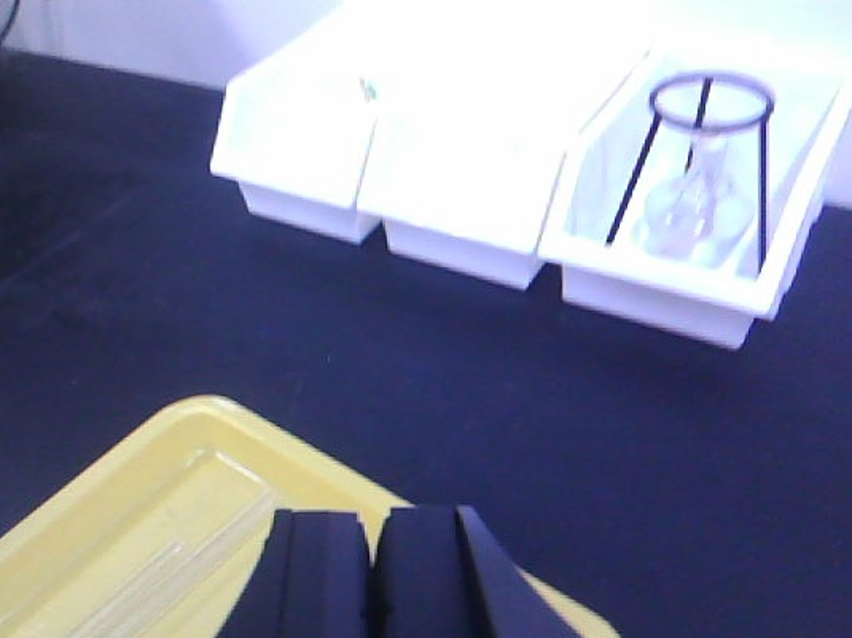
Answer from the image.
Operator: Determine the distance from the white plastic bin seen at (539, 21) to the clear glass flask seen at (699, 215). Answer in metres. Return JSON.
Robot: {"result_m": 0.246}
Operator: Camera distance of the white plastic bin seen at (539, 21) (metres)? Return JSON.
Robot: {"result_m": 0.716}
